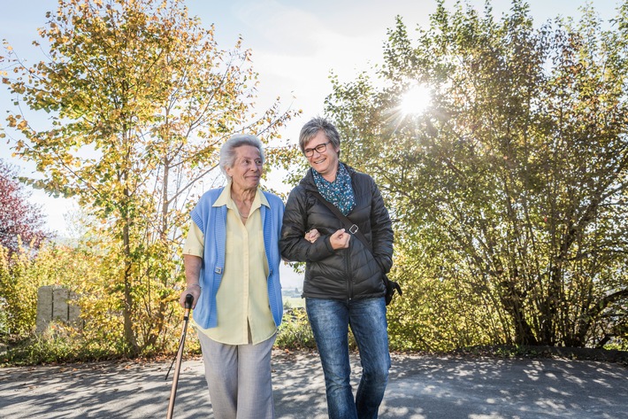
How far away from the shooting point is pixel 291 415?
404 cm

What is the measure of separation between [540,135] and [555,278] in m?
2.22

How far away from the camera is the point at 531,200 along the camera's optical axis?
7094 millimetres

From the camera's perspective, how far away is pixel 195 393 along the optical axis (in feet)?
15.8

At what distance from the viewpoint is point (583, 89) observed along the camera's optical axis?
710cm

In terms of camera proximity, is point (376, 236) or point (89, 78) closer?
point (376, 236)

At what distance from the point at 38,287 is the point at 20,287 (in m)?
0.81

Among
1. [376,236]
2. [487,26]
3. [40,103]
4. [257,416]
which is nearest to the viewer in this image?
[257,416]

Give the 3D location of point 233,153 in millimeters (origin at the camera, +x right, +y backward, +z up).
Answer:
(-462, -2666, 321)

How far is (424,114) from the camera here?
8.05 m

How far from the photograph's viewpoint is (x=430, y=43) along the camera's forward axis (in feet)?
28.1

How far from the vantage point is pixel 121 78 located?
7273 millimetres

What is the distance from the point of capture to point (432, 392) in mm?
4801

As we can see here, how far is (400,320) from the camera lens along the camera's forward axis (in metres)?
9.09

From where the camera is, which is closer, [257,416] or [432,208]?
[257,416]

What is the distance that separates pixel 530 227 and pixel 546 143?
4.29 feet

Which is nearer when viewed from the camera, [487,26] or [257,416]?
[257,416]

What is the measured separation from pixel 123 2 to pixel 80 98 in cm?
193

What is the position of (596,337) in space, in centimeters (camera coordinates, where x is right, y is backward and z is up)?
(426, -697, -193)

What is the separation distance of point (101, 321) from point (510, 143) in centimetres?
722

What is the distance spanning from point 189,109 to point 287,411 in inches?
235

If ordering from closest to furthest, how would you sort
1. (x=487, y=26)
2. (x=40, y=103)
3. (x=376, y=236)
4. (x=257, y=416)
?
(x=257, y=416) < (x=376, y=236) < (x=40, y=103) < (x=487, y=26)

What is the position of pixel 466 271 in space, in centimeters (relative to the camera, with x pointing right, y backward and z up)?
(260, -786, -105)
